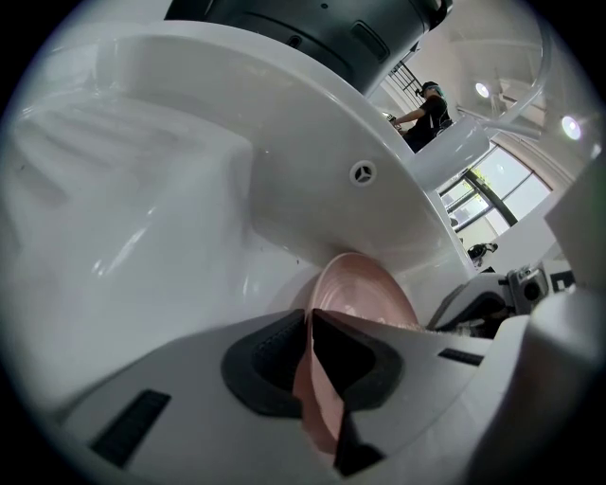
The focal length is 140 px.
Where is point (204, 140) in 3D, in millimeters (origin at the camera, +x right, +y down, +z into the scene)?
(-60, -59, 64)

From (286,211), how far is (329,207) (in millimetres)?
47

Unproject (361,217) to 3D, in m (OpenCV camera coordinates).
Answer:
(0.066, -0.028, 0.163)

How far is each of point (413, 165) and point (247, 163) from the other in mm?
195

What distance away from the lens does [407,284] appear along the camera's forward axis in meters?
0.267

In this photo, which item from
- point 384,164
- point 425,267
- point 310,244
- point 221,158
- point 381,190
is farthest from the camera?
point 425,267

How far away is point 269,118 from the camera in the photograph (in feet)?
0.287

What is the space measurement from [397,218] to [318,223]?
0.104 m

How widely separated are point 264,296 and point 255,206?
8.9cm

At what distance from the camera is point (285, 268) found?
0.159 meters

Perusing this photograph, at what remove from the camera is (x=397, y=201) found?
14.8 cm

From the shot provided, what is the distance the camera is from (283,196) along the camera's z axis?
137mm

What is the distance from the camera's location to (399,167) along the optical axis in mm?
120

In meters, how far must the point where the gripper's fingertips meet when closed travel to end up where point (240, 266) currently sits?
0.075

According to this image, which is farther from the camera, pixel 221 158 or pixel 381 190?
pixel 381 190

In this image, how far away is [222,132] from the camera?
78 millimetres

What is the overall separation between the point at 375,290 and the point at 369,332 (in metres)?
0.142

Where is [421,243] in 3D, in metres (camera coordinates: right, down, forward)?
(0.196, 0.006, 0.204)

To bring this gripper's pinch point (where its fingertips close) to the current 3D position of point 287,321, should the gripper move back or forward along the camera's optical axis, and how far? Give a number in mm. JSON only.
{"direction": "back", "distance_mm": 24}

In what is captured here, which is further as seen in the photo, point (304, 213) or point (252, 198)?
point (304, 213)

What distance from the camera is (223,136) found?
0.077 m

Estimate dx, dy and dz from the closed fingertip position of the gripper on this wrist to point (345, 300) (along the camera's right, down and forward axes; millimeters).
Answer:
(41, 22, 57)

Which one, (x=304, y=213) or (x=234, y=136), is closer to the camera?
(x=234, y=136)

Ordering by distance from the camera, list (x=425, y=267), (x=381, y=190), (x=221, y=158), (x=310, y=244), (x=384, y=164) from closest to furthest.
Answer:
(x=221, y=158) < (x=384, y=164) < (x=381, y=190) < (x=310, y=244) < (x=425, y=267)

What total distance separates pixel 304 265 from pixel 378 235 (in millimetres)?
110

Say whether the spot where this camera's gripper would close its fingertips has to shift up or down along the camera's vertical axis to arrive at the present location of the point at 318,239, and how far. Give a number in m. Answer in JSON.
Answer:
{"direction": "up", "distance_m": 0.055}

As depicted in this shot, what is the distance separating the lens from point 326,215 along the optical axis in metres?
0.158
